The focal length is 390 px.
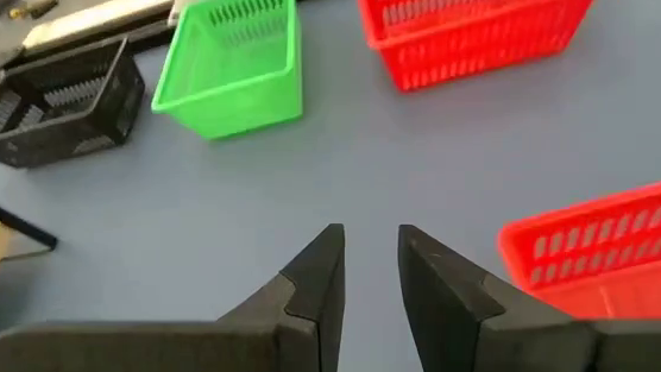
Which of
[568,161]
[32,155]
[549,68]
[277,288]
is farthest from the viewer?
[32,155]

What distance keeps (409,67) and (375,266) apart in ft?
0.498

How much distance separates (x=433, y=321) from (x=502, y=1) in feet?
1.161

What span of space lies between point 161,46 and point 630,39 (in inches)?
18.85

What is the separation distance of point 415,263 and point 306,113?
266 mm

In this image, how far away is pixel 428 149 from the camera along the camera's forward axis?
0.279 metres

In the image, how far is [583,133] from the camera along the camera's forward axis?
0.252 metres

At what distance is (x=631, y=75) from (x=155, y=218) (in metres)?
0.374

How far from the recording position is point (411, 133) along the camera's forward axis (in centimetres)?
29.2

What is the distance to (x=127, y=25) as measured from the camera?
0.494 metres

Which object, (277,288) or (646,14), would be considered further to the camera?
(646,14)

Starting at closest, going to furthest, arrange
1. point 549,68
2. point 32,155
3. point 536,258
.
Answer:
point 536,258, point 549,68, point 32,155

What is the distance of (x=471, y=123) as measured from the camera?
0.928ft

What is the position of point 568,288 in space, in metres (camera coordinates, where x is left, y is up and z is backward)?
(-0.125, -0.054, -0.200)

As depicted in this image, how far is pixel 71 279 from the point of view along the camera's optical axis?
0.974ft

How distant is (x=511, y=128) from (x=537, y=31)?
7.5 cm

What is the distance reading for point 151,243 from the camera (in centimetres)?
29.8

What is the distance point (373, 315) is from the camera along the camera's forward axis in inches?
8.72

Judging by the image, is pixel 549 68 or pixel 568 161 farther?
pixel 549 68

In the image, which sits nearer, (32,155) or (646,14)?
(646,14)

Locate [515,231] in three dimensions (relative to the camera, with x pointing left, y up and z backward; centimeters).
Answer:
(-7.9, -1.9, -16.3)

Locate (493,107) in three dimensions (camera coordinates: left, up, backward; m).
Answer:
(-0.122, 0.059, -0.285)

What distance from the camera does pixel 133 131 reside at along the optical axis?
15.23 inches
